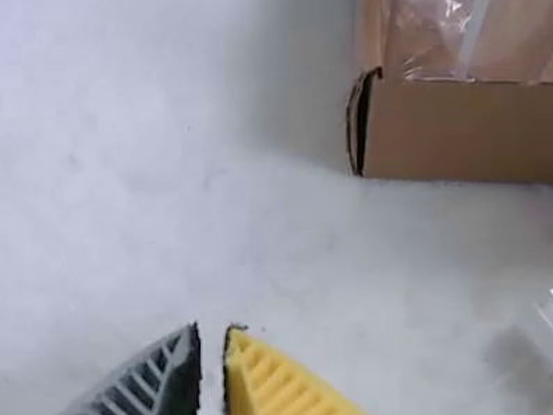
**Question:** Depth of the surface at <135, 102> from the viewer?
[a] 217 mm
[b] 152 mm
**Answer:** [a]

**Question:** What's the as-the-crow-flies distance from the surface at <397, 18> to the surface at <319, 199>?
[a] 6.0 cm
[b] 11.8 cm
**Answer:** [a]

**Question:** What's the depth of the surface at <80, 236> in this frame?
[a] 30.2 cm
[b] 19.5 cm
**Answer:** [b]

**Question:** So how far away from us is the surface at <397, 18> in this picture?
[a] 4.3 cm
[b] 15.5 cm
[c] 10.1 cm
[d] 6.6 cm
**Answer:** [b]

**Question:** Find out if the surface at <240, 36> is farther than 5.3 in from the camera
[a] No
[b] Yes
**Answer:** [b]

